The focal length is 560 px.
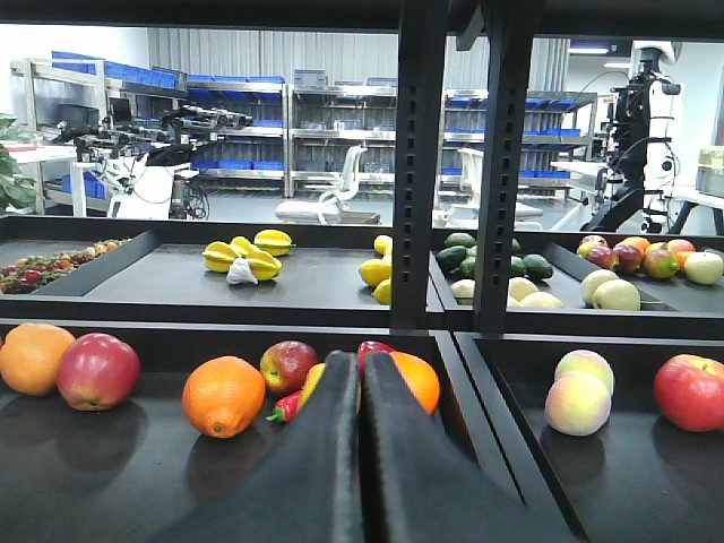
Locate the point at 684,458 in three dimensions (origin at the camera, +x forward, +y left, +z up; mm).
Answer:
(637, -352, -233)

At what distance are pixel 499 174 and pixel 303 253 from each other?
0.819 meters

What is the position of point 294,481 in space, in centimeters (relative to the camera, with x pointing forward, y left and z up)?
(7.0, 1.0, -2.9)

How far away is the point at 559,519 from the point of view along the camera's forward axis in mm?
440

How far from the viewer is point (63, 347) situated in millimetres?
720

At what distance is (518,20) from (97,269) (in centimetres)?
98.2

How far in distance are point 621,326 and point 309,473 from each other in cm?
94.2

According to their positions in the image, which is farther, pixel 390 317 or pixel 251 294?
pixel 251 294

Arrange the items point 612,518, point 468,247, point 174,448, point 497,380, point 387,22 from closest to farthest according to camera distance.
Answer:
point 612,518 < point 174,448 < point 497,380 < point 387,22 < point 468,247

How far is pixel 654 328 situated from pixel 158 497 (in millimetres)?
765

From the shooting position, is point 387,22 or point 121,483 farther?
point 387,22

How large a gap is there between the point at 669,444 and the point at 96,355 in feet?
2.262

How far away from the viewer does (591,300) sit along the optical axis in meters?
1.117

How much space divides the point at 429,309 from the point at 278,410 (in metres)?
0.333

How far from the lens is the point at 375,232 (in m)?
1.562

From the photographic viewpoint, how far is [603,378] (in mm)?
720

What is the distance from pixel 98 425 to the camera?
666 millimetres

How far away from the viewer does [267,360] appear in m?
0.720

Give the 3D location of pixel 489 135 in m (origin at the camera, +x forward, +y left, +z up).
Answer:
(0.790, -0.166, 0.166)

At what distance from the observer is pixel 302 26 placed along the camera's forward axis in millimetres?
986

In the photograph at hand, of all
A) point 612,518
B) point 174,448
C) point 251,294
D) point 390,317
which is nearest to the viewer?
point 612,518

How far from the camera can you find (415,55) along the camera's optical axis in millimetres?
752

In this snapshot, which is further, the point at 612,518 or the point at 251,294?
the point at 251,294
